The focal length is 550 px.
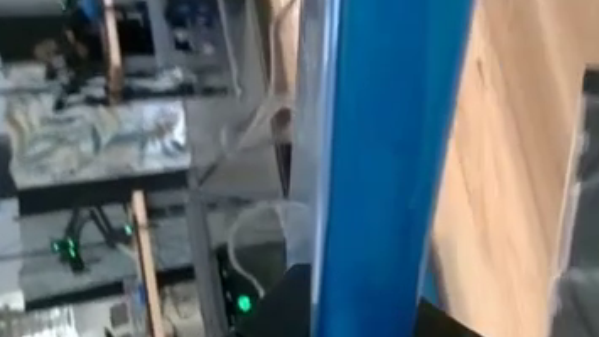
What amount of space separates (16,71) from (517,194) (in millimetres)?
4432

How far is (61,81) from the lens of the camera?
4090mm

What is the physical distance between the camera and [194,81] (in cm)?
414.7

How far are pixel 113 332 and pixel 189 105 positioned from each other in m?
1.741

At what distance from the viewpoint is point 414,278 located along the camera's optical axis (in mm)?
59

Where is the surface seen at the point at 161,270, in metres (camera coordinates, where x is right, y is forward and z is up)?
(-0.869, 3.386, -0.642)

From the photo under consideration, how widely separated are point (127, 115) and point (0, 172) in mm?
981

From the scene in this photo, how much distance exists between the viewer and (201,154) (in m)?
4.109

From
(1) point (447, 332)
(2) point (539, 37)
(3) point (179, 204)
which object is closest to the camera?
(1) point (447, 332)

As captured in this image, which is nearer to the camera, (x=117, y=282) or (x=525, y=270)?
(x=525, y=270)

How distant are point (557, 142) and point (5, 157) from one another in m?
4.254

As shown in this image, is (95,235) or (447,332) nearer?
(447,332)

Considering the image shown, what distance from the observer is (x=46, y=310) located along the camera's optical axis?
11.905 ft

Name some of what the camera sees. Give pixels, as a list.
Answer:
- blue band (385, 139)

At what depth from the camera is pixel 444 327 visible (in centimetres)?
7.5

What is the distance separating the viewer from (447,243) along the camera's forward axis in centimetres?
38.2

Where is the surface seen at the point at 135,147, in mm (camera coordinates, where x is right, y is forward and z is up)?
(-1214, 4035, 154)

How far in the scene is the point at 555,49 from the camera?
0.919 feet
